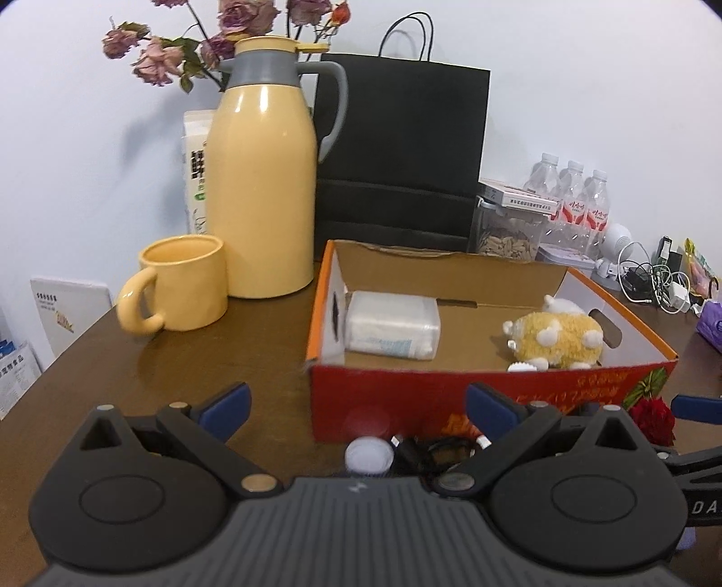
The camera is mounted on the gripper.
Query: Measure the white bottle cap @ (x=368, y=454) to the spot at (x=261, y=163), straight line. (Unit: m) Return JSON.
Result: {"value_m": 0.294}
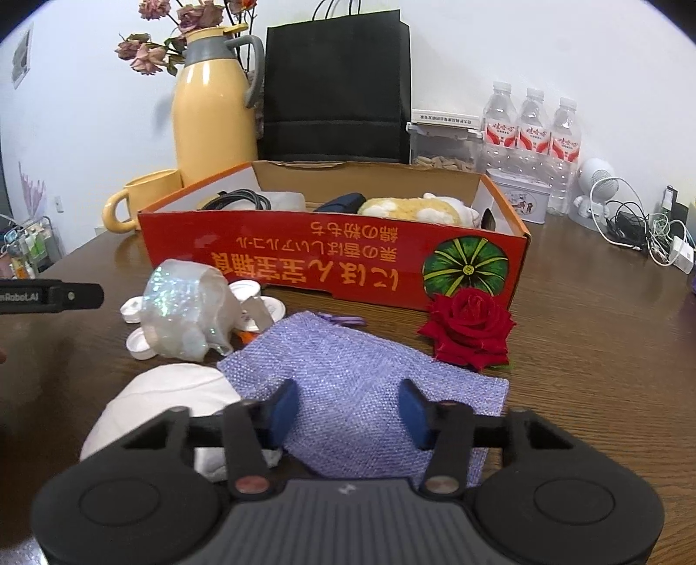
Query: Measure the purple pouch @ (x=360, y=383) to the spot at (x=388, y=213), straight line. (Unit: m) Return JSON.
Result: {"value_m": 0.171}
